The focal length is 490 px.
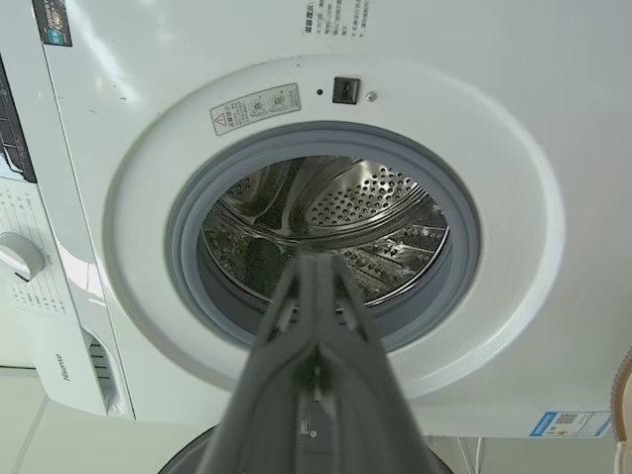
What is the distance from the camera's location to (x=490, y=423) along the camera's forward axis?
71.9cm

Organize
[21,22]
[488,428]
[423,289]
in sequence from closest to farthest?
[21,22], [423,289], [488,428]

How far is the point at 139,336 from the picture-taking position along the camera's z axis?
1.949 feet

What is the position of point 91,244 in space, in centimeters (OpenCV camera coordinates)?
(-23.6, 0.8, 50.9)

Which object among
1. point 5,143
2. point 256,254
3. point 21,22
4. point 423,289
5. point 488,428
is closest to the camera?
point 21,22

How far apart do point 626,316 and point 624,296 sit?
0.116 ft

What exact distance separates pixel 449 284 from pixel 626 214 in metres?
0.191

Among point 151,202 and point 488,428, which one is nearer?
point 151,202

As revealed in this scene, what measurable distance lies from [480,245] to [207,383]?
39.0cm

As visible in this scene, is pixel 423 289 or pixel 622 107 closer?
pixel 622 107

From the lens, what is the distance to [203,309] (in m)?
0.590

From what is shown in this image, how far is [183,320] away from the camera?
601 mm

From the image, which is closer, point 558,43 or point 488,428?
point 558,43

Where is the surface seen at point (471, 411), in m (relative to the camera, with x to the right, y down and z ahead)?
(0.219, 0.247, 0.695)

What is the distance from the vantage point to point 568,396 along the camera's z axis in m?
0.679

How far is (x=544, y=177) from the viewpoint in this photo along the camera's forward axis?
0.475m

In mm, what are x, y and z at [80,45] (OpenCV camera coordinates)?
(-186, -152, 383)

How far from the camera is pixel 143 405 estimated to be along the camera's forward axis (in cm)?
67.6

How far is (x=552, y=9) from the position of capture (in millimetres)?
372

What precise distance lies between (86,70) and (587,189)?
461mm

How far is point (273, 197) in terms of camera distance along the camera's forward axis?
37.38 inches

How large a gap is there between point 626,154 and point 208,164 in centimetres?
38.7

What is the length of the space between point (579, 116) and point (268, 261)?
1.981 feet
